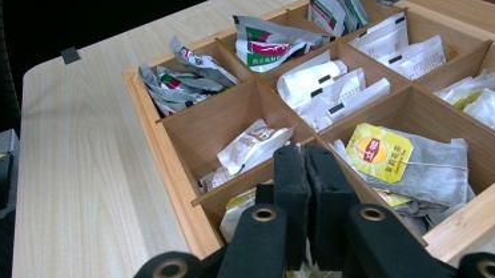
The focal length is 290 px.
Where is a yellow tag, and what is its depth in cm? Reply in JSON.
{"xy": [378, 149], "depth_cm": 15.7}
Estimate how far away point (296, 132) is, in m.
0.170
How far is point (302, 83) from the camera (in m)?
0.203
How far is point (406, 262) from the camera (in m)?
0.054
